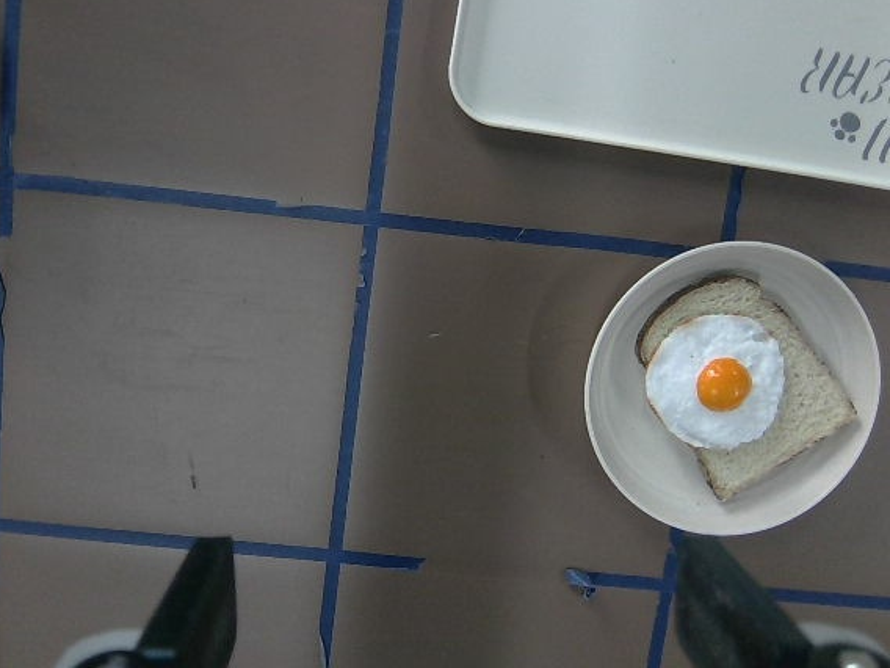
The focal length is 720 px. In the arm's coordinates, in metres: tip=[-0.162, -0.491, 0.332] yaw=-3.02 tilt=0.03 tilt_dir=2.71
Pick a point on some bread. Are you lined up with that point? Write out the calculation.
Bread: pixel (815, 408)
Going straight down, the gripper lands at: (399, 319)
Gap right in the picture ≈ 0.279 m
Gap up in the picture ≈ -0.061 m
Picture right, in the arm's axes = (cos(yaw), sin(yaw)) = (cos(-3.02), sin(-3.02)) = (-0.993, -0.121)
Picture up, in the arm's axes = (-sin(yaw), cos(yaw)) = (0.121, -0.993)
Move = gap right × picture right + gap up × picture up = 0.279 × (-0.993, -0.121) + (-0.061) × (0.121, -0.993) = (-0.284, 0.027) m
Goal = tip + move = (-0.162, -0.491) + (-0.284, 0.027) = (-0.446, -0.464) m
Length of the move = √((-0.284)² + 0.027²) = 0.285 m
Lined up (within 0.02 m)? 0.285 ≥ 0.02, so no
